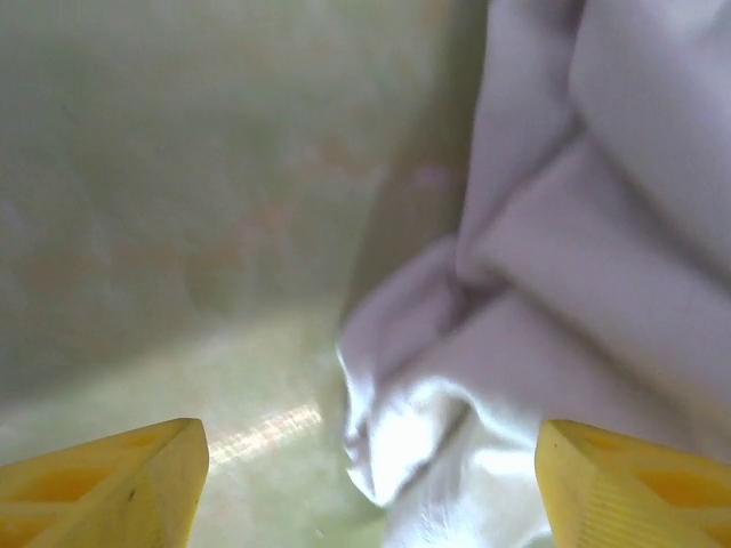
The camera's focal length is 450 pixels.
In camera coordinates, the point at (131,65) has a depth of 12 cm.
The point at (459,110) sits 16 cm from the camera.
For the point at (22,364) versus the point at (490,156), the deeper object is the point at (490,156).
The distance between the lens and the point at (382,332) is 16 cm.
